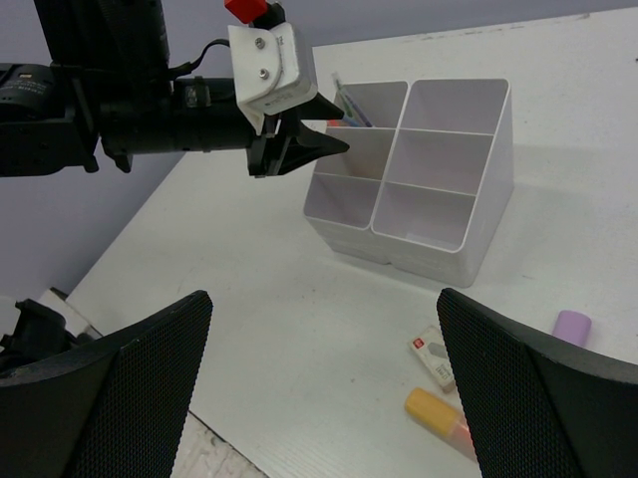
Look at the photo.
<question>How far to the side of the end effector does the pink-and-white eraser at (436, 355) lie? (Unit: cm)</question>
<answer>right by 9.8 cm</answer>
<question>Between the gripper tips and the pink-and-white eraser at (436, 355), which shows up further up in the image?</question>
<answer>the gripper tips</answer>
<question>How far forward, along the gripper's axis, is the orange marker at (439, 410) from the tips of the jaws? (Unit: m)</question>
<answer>0.018 m</answer>
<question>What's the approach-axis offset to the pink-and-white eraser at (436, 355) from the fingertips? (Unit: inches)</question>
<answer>2.6 in</answer>
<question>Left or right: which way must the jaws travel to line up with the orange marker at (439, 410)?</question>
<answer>right</answer>
